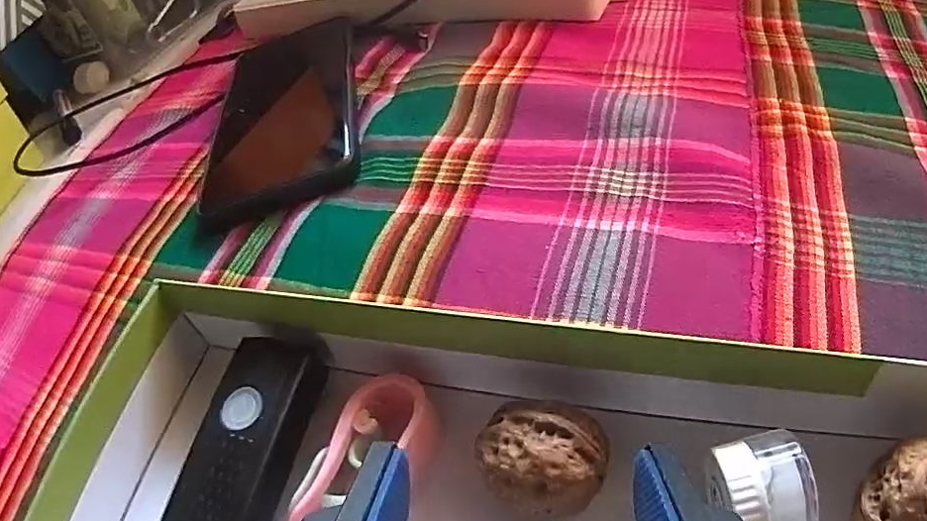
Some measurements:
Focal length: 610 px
For a two-finger grasp, how wide is the walnut seen at (539, 452), in m?
=> around 0.029 m
Let me know the depth of the walnut seen at (539, 452). (in m)
=> around 0.127 m
How distant is the walnut seen at (539, 452) from the dark phone seen at (285, 143), in m?
=> around 0.190 m
